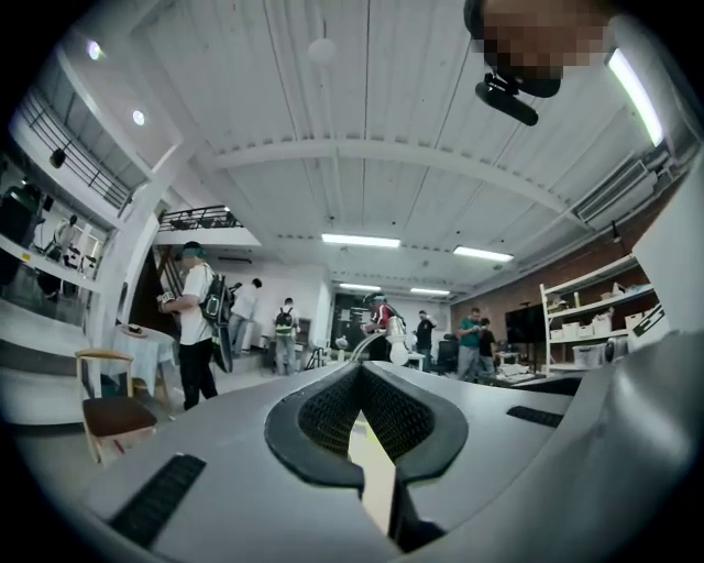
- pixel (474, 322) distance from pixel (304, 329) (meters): 3.79
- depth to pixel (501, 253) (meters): 2.32
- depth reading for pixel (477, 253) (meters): 2.43
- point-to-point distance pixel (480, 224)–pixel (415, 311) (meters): 3.92
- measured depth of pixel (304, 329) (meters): 3.96
